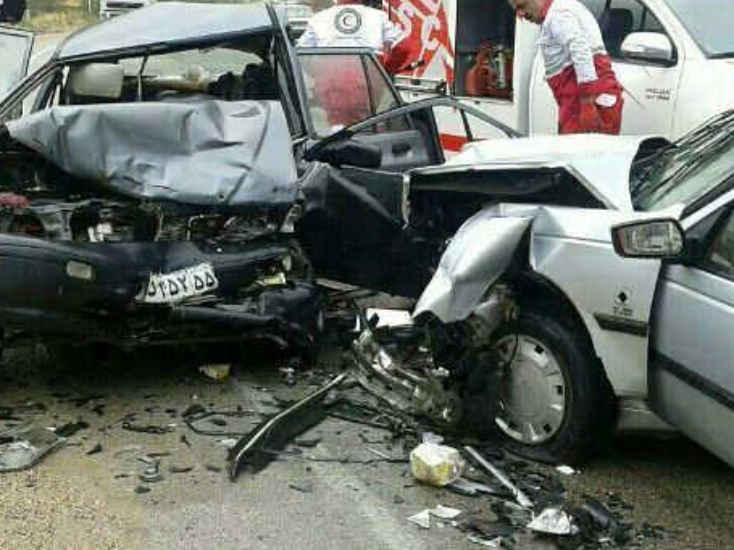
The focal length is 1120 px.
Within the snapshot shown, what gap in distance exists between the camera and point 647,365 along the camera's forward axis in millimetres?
3974

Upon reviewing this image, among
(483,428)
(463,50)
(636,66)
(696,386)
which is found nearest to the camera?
(696,386)

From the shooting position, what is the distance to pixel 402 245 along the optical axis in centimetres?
537

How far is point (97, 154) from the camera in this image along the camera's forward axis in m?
5.10

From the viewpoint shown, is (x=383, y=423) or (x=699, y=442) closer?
(x=699, y=442)

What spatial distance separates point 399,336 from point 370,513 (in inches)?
48.5

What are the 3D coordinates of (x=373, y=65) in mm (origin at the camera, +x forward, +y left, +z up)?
(7082, -39, 1324)

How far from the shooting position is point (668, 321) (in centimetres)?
387

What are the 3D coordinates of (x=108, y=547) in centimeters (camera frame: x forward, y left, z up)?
(370, 87, -92)

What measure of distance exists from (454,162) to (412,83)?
19.0 feet

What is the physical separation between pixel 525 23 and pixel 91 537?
680cm

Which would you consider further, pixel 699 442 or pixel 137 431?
pixel 137 431

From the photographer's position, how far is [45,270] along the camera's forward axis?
4661 millimetres

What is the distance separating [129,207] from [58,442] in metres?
1.17

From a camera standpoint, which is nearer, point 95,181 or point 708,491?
point 708,491

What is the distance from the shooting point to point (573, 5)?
7.27m

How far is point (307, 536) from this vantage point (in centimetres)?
379

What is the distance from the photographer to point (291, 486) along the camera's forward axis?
13.8ft

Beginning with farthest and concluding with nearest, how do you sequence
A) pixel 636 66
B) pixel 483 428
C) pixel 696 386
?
pixel 636 66, pixel 483 428, pixel 696 386

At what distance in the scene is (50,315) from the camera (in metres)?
4.72

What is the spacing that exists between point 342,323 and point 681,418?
2.59 meters

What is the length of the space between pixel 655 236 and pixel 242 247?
80.4 inches

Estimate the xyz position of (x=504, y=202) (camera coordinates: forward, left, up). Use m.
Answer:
(4.81, -0.59, 0.31)
